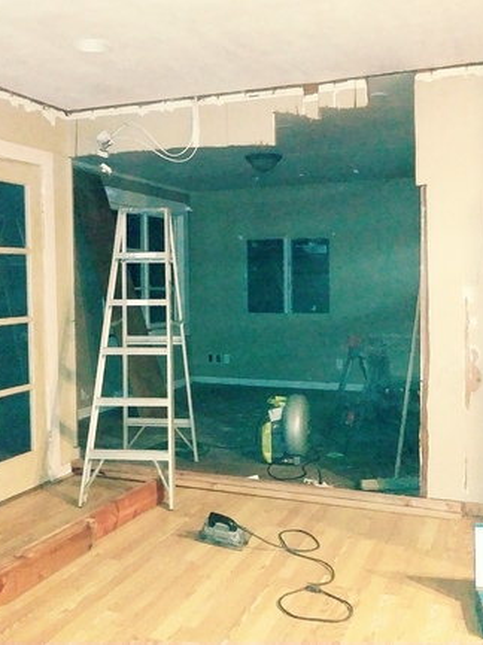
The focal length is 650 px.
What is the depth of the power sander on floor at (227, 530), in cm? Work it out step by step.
Edges: (202, 525), (249, 540)
Real size ~ 24.5 cm
Size in the image = sqrt((249 - 202)**2 + (540 - 525)**2) = 49 px
Depth = focal length * real size / size in the image = 650 * 24.5 / 49 = 325.0 cm
